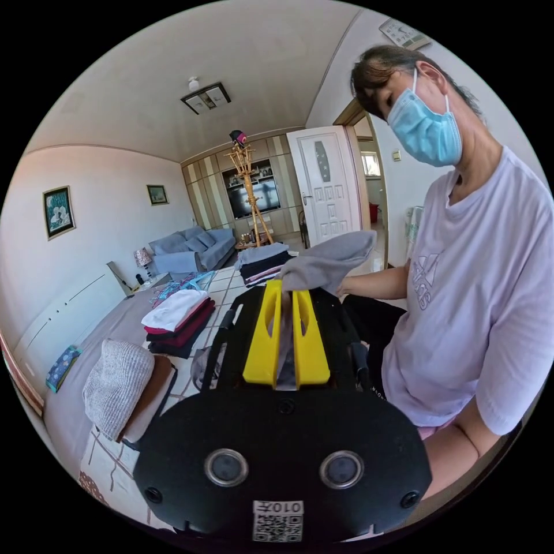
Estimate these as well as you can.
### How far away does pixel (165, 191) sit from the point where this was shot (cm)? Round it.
312 cm

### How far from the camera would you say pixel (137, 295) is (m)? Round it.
1.70 m

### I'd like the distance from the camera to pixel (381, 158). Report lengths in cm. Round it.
139 cm

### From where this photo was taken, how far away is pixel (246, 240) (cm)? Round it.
350 cm

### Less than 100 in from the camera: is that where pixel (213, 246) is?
No

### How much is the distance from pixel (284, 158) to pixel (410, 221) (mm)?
4051 mm

